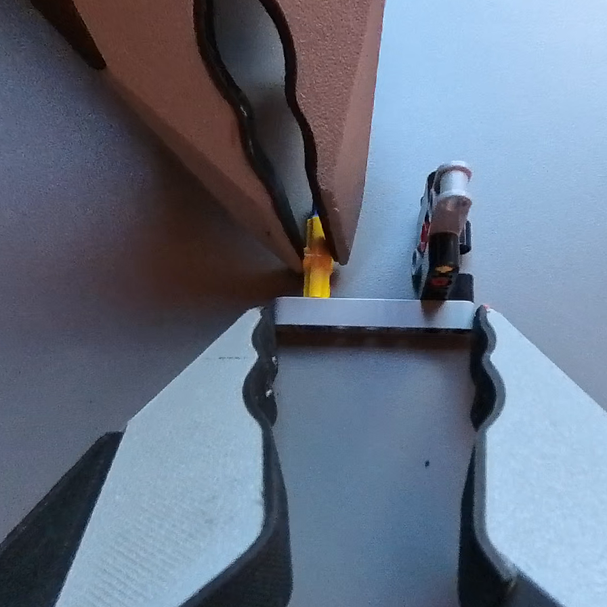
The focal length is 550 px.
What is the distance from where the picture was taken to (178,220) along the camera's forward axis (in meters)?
0.171

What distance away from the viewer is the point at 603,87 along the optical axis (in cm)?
17.1

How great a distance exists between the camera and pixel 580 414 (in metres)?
0.090

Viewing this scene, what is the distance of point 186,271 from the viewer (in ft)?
0.541

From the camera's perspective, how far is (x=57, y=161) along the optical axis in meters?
0.182

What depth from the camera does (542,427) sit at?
8.7 cm

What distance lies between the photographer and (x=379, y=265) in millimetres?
159

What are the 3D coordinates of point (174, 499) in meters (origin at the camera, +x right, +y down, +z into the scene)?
(-0.018, 0.029, 0.080)

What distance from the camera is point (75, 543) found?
2.92 inches

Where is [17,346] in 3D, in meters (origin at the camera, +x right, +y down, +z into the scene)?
(-0.077, 0.014, 0.162)

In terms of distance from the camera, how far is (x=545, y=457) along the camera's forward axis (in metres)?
0.081

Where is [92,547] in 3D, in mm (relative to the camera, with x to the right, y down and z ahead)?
(-27, 33, 73)
